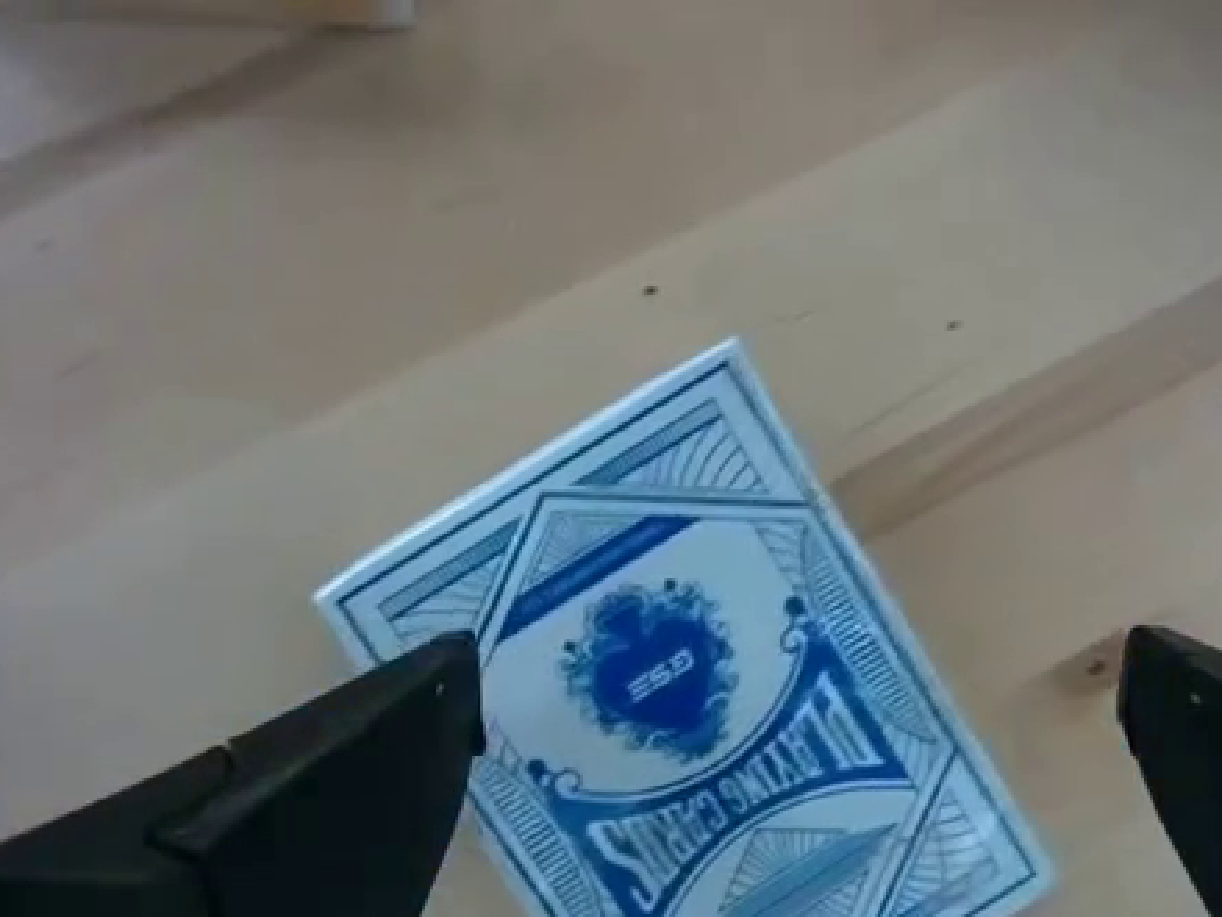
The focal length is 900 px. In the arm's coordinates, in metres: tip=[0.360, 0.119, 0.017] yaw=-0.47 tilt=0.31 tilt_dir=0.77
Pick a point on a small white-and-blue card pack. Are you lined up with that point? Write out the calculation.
Small white-and-blue card pack: at (695, 682)
Spot straight below the gripper: (790, 641)
Gap right in the image ≈ -0.013 m
Gap up in the image ≈ -0.005 m
Image right, in the arm's axes = (cos(yaw), sin(yaw)) = (cos(-0.47), sin(-0.47)) = (0.892, -0.453)
Image up, in the arm's axes = (-sin(yaw), cos(yaw)) = (0.453, 0.892)
Move = gap right · image right + gap up · image up = -0.013 · (0.892, -0.453) + (-0.005) · (0.453, 0.892) = (-0.014, 0.001) m
Target = tip + move = (0.360, 0.119) + (-0.014, 0.001) = (0.346, 0.120) m
Length of the move = √((-0.014)² + 0.001²) = 0.014 m
Lined up (within 0.02 m)? 0.014 < 0.02, so yes
